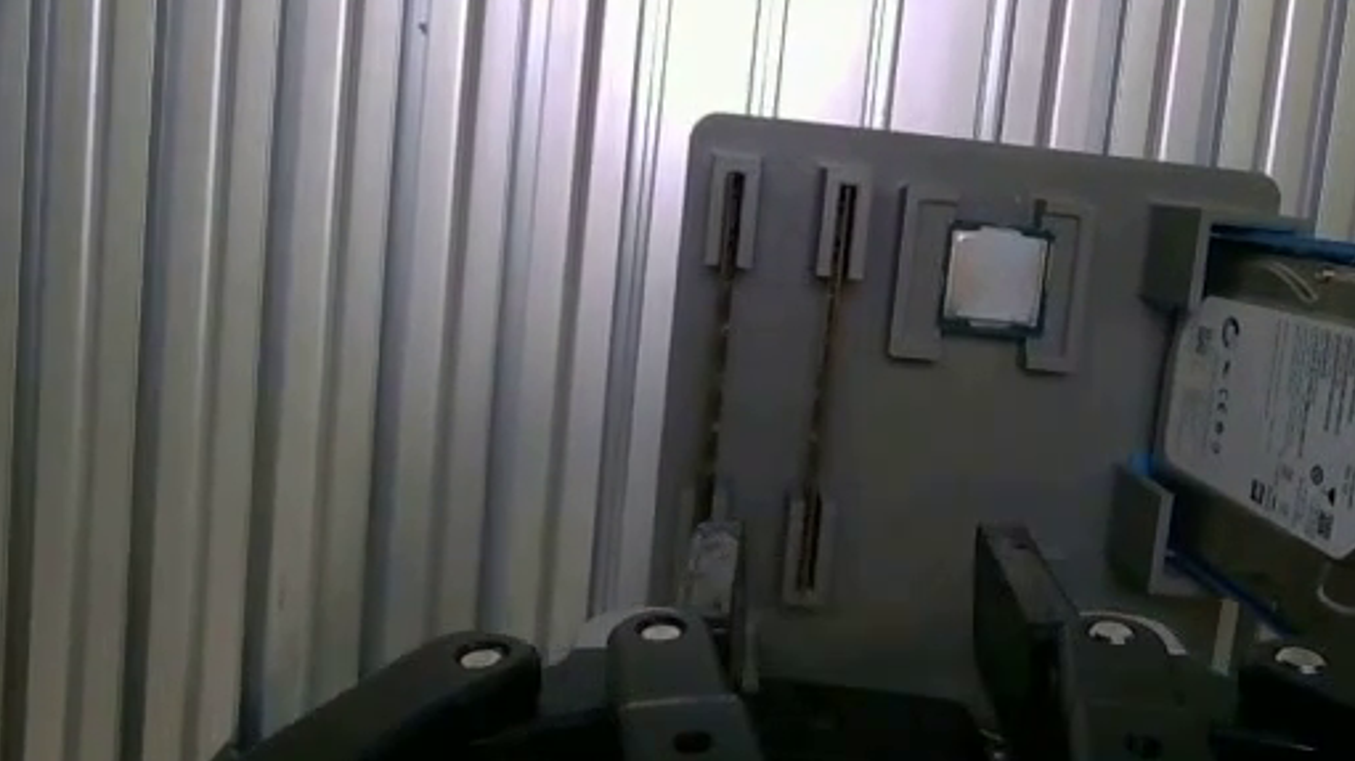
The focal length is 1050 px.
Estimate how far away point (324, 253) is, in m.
0.353
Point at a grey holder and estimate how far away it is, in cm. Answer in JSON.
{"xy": [799, 155], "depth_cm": 35.0}
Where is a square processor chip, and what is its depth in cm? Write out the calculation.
Position in the image: (995, 279)
Opposite edges: (989, 328), (1001, 228)
Size in pixels = √((1001 − 989)² + (328 − 228)²) = 101 px
True size ≈ 3.3 cm
Distance = focal length × true size ÷ size in pixels = 1050 × 3.3 ÷ 101 = 34.3 cm
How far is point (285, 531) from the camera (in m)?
0.362
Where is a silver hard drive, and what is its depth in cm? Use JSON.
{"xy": [1313, 449], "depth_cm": 27.5}
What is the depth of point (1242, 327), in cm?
31.4
